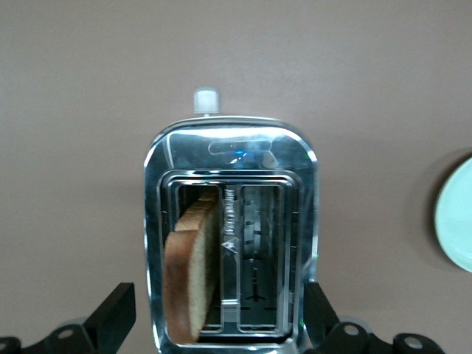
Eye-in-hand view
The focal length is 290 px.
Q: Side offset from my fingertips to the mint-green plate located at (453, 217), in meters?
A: 0.331 m to the right
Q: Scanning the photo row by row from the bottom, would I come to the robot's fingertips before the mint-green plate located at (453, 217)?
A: yes
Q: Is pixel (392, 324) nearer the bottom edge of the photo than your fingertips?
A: yes
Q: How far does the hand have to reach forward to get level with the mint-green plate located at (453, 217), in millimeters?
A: approx. 260 mm
